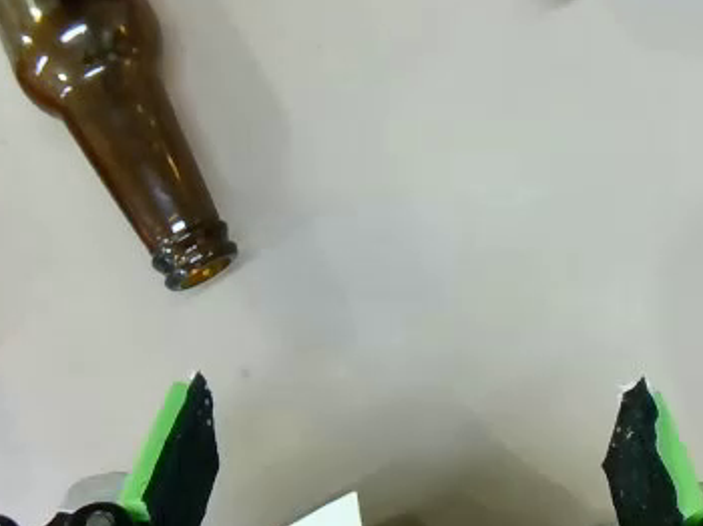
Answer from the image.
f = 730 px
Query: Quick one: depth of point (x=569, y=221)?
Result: 23.3 centimeters.
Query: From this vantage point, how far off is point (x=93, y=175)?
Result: 26.2 centimeters.
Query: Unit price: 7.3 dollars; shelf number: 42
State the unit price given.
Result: 7.3 dollars
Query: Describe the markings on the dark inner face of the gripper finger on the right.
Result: It is black with small, scattered whitish specks.
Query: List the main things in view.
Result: A brown glass bottle, two green and black gripper fingers, and a white pointed piece at the bottom edge lie over a pale surface.
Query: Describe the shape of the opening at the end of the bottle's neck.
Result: Round
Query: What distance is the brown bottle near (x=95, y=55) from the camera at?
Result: 21.8 centimeters.
